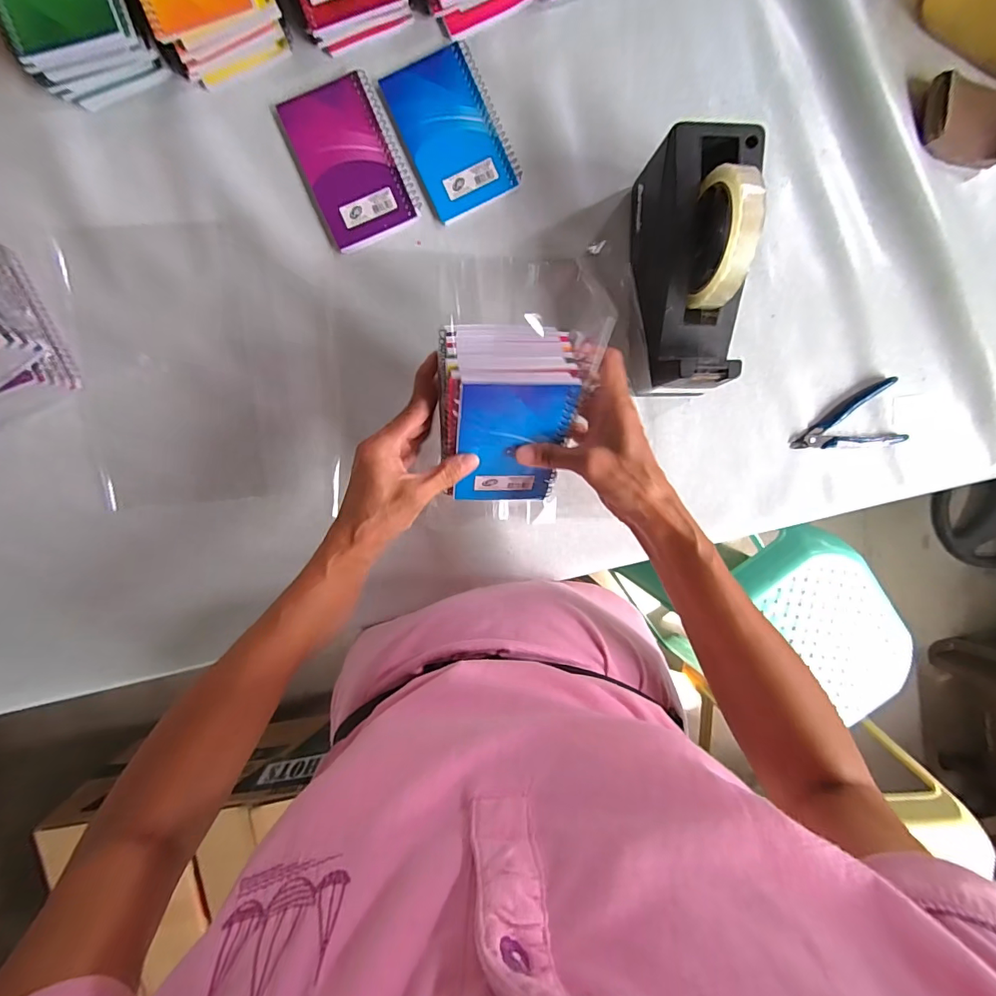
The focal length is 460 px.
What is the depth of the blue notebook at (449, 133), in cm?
42.2
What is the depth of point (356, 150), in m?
0.41
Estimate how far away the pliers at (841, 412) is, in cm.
48.1
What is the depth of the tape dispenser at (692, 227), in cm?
39.7
